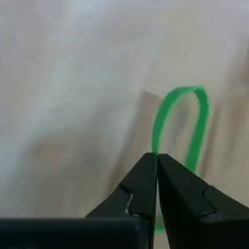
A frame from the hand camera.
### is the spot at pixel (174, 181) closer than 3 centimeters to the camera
nope

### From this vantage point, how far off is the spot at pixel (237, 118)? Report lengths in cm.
about 14.3 centimeters

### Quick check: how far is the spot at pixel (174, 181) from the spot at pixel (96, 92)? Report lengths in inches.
about 2.4 inches

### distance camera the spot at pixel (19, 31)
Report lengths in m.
about 0.116 meters

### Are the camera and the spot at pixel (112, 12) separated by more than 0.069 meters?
yep

